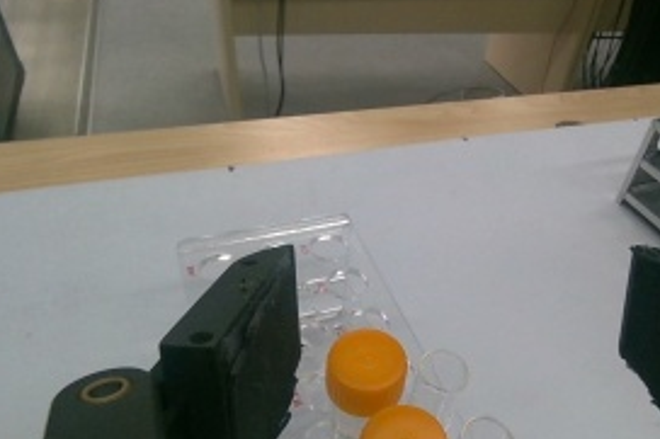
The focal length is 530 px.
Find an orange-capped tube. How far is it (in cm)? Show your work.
Position in the image: (367, 372)
Edges: (326, 372), (406, 372)
Apparent span = 406 - 326 = 80 px
Real span: about 2.0 cm
Distance = focal length * real span / apparent span = 530 * 2.0 / 80 = 13.2 cm
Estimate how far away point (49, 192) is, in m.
0.35
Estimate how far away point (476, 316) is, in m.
0.32
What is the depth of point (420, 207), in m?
0.39
